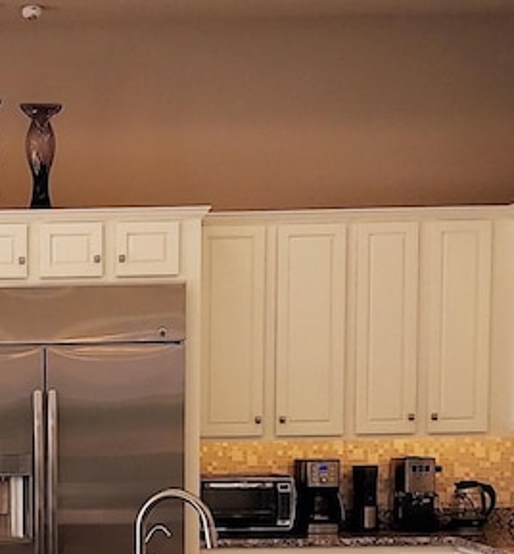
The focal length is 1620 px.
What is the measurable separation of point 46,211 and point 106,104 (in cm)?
90

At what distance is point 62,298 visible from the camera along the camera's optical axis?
7274 mm

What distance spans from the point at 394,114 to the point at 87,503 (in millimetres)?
2474

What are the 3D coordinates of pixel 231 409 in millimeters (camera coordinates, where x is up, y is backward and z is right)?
(-618, -7544, -121)

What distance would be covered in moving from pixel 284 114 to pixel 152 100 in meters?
0.65

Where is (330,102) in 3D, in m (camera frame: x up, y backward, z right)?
(0.86, -8.06, 0.37)

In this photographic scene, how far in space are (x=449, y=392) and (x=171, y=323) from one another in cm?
137

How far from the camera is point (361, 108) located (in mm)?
8055

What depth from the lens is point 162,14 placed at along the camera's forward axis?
7863mm

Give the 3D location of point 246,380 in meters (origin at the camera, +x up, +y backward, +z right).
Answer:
(-0.48, -7.56, -0.05)

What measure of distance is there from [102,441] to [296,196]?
1656mm

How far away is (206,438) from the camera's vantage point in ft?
24.7

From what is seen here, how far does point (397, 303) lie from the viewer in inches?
299

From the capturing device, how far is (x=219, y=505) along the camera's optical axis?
7533 mm

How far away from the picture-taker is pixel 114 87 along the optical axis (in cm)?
804

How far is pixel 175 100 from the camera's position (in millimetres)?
8047

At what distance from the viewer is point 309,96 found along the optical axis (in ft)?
26.4

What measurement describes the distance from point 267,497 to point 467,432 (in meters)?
0.99
